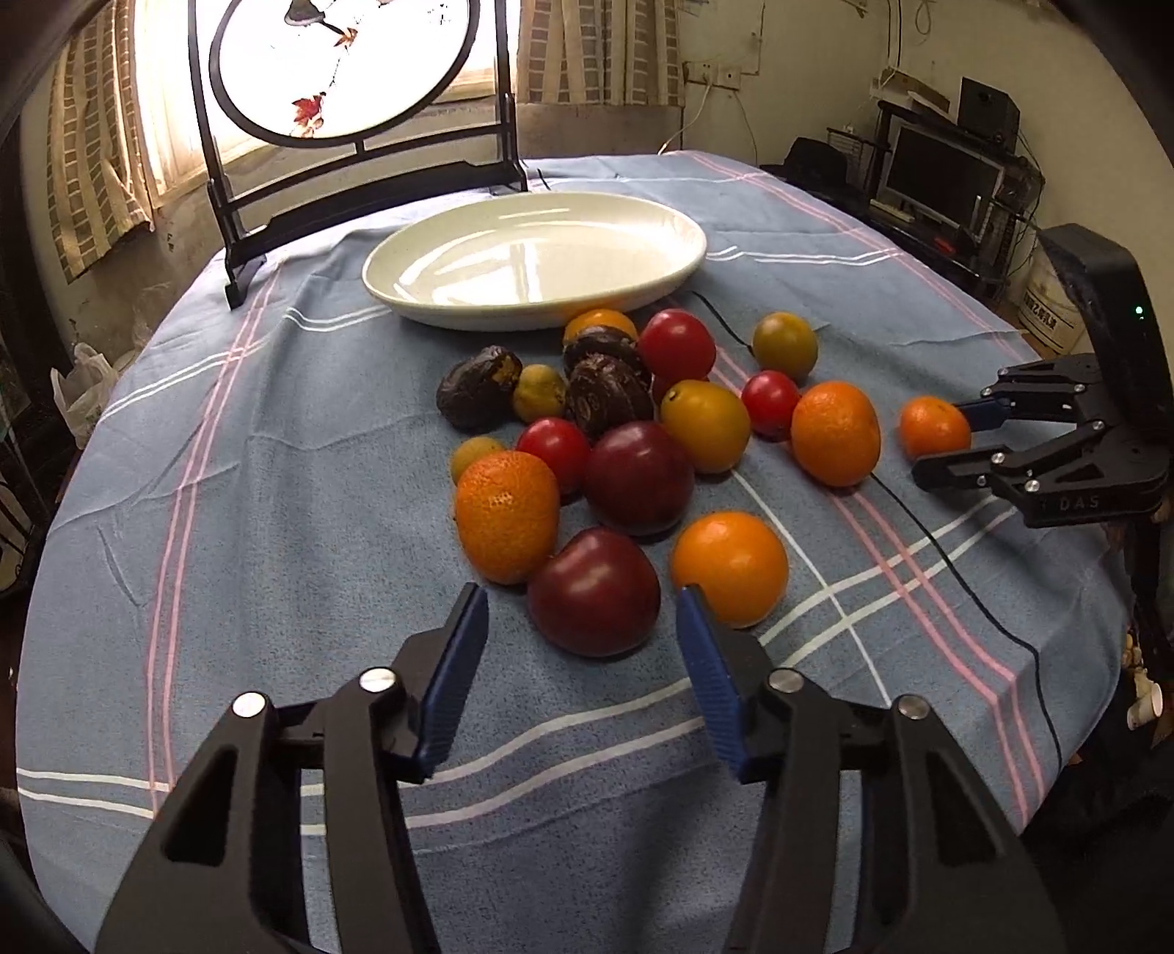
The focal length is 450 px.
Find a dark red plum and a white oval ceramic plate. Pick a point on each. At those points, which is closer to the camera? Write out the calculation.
Dark red plum: at (593, 591), depth ≈ 12.0 cm
White oval ceramic plate: at (534, 257), depth ≈ 32.7 cm
Compare the depths: 12.0 < 32.7
Closer: dark red plum
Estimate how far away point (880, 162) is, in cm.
101.8
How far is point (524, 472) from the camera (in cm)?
14.3
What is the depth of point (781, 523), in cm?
16.6
